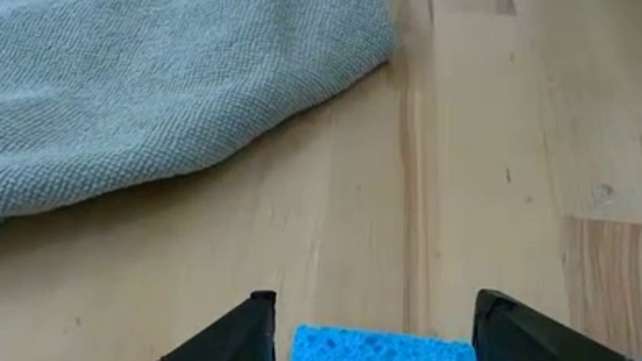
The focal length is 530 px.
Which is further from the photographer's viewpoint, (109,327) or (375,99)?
(375,99)

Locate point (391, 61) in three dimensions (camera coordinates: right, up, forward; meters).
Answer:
(0.033, 0.055, 0.253)

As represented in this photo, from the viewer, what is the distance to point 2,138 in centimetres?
19.3

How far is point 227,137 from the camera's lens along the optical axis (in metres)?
0.197

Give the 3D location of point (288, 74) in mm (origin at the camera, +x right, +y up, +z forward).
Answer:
(-13, 41, 212)

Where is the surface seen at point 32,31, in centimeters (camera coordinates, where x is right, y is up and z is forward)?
(-12.9, 6.6, 24.4)

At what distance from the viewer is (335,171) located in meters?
0.211

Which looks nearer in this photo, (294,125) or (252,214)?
(252,214)

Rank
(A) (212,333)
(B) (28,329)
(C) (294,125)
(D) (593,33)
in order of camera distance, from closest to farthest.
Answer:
(A) (212,333) → (B) (28,329) → (C) (294,125) → (D) (593,33)

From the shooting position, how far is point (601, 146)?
22.0 cm

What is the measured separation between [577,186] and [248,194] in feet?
0.420

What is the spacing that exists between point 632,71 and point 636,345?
5.59 inches

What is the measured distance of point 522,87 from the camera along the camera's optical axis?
242 millimetres

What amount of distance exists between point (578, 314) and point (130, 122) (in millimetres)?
173

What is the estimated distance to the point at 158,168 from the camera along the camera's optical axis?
0.599 ft

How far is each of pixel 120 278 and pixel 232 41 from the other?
10.1 cm

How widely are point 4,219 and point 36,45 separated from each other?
8.9cm

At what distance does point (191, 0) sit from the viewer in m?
0.243

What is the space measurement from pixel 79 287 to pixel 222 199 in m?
0.058

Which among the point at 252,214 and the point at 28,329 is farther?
the point at 252,214

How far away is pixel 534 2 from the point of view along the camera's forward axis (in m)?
0.284

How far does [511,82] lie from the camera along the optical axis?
24.5 cm

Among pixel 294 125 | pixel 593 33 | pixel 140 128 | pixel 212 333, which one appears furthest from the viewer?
pixel 593 33
